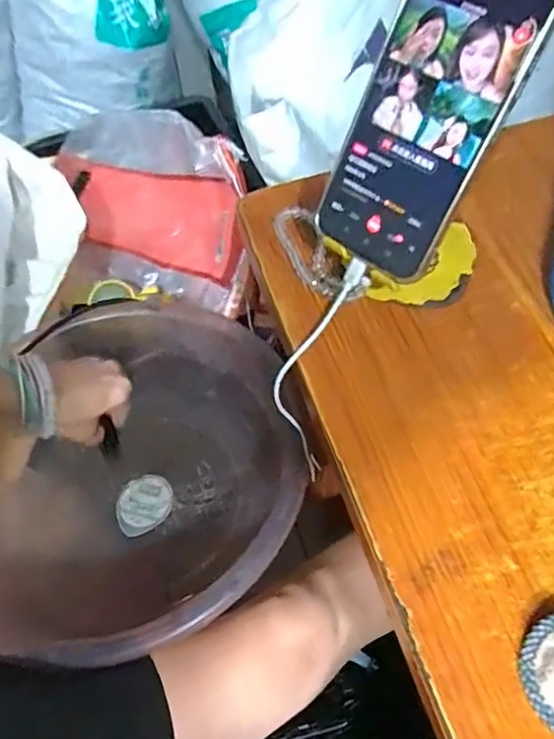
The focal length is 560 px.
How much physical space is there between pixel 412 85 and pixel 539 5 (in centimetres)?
6.8

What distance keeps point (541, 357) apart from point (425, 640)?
194 millimetres

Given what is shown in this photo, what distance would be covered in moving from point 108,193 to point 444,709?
849 millimetres

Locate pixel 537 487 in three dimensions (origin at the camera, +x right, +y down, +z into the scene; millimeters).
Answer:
(148, 67, 306)

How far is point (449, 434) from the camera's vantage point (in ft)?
1.070

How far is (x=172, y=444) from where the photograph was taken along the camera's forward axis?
0.638 m

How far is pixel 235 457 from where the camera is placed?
1.997ft

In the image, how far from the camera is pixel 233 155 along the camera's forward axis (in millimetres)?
642

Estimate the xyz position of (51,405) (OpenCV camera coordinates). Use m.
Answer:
(-0.165, 0.027, 0.415)

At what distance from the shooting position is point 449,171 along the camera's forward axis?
1.043 feet

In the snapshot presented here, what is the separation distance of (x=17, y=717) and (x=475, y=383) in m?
0.397

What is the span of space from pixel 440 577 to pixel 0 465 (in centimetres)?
49.8

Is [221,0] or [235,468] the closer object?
[235,468]

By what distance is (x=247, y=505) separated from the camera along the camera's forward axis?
1.900ft

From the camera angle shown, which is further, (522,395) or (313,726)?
(313,726)

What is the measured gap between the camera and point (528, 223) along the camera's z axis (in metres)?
0.421

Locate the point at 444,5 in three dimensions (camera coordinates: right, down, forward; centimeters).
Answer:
(8.8, -18.8, 30.9)

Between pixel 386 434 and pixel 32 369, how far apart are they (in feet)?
0.855

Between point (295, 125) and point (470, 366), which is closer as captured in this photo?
point (470, 366)

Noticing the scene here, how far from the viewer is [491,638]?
26.5 cm

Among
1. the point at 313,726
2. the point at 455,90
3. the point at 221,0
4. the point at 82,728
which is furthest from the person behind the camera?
the point at 221,0

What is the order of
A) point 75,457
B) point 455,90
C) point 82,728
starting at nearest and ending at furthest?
1. point 455,90
2. point 82,728
3. point 75,457

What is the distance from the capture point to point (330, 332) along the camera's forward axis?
1.190 feet
